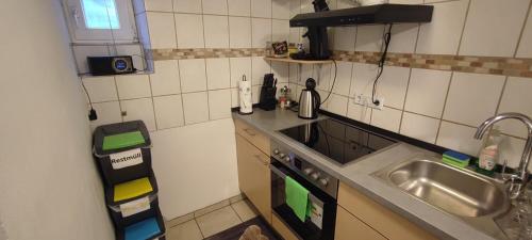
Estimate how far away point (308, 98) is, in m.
1.696
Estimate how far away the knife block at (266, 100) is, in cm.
192.2
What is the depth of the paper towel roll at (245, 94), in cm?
179.8
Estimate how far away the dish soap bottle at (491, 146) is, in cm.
100.1
